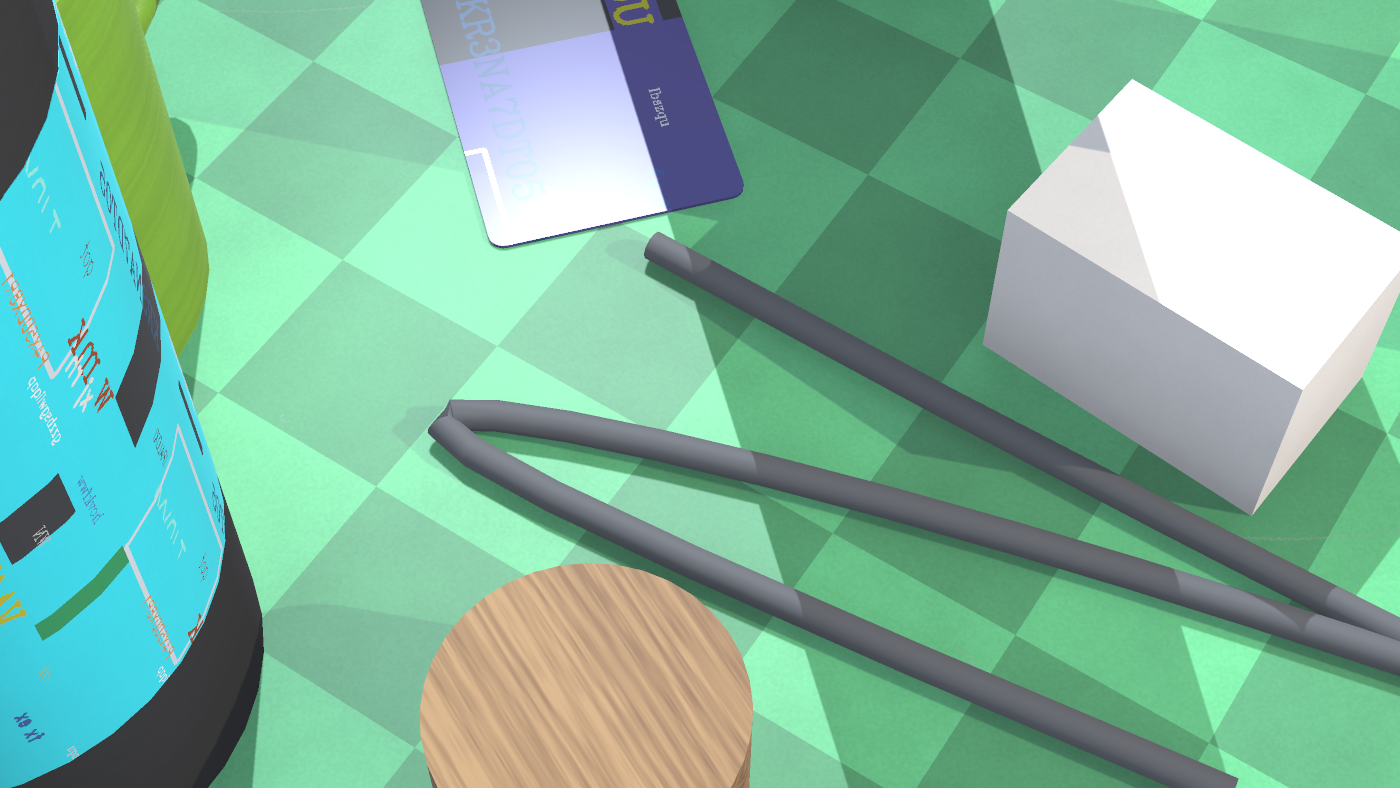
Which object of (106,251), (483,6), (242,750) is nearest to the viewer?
(106,251)

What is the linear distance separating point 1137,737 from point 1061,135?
141 millimetres

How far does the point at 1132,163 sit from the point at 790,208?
7.8 centimetres

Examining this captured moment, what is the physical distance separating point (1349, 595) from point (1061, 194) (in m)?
0.09

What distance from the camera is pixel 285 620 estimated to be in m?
0.40

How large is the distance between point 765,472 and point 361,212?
4.14 inches

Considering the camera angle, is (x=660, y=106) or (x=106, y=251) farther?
(x=660, y=106)

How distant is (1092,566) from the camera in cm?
40.5

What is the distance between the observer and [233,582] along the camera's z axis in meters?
0.37

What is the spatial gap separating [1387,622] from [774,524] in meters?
0.11

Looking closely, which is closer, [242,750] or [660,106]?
[242,750]

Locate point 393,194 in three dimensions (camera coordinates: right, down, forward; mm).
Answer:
(-63, -41, 459)

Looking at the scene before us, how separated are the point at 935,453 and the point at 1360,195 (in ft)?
0.36

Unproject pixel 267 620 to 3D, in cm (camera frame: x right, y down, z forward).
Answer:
(-7.9, 4.1, 40.4)

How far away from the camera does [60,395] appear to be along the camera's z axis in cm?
28.9

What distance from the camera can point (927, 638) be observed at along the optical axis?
40.2 cm

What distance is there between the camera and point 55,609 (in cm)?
31.5

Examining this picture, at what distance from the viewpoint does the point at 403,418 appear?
428 millimetres

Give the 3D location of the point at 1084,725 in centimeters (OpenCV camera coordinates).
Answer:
(6.7, 5.8, 38.6)

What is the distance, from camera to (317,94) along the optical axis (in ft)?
1.56

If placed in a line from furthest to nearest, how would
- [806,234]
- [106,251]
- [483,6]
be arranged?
1. [483,6]
2. [806,234]
3. [106,251]

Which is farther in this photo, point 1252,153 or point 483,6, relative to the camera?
point 483,6

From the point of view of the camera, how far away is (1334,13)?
1.599ft
